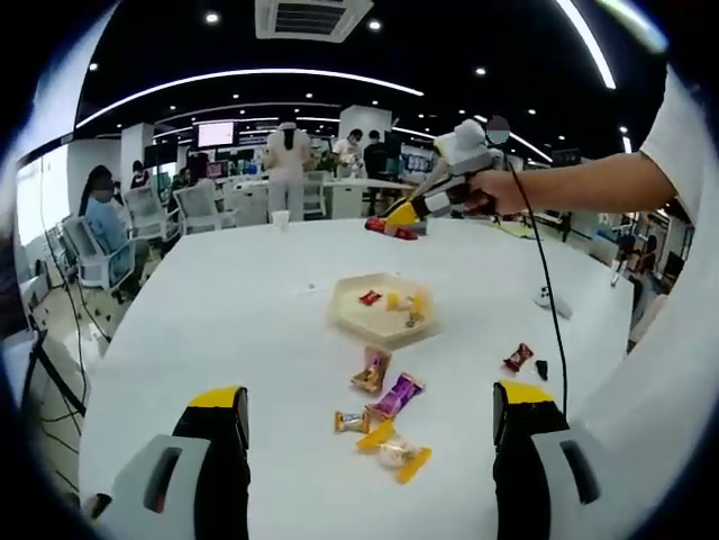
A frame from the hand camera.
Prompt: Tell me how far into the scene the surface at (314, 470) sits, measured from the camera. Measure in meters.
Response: 0.169 meters.

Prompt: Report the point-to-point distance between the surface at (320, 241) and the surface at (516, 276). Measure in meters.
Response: 0.467 meters.

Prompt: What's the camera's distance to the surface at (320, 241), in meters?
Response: 0.526 meters.

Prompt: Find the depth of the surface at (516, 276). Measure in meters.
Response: 0.487 meters.

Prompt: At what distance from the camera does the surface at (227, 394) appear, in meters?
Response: 0.084 meters.

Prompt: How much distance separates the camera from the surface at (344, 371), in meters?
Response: 0.271 meters.

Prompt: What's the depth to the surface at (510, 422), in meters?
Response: 0.060 meters.

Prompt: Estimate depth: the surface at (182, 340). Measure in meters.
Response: 0.266 meters.

